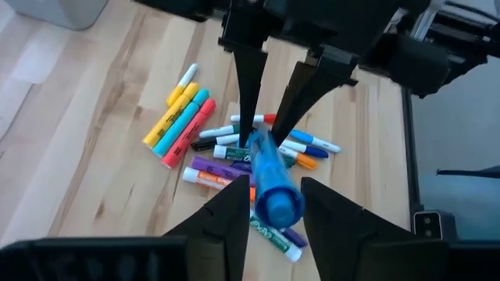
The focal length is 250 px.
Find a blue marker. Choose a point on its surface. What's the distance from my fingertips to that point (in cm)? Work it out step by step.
Where the fingertips would meet: at (275, 187), depth ~ 11.0 cm
Blue marker: at (174, 131), depth ~ 35.4 cm
Ahead = object depth - fingertip depth = 35.4 - 11.0 = 24.4 cm
Right of the fingertips ~ -11.9 cm
Down from the fingertips ~ -3.5 cm
Straight-line distance = sqrt(ahead**2 + right**2 + down**2) = sqrt(24.4**2 + (-11.9)**2 + (-3.5)**2) = 27.4 cm
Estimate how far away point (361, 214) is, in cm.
7.2
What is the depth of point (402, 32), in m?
0.528
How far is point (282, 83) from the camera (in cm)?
43.7
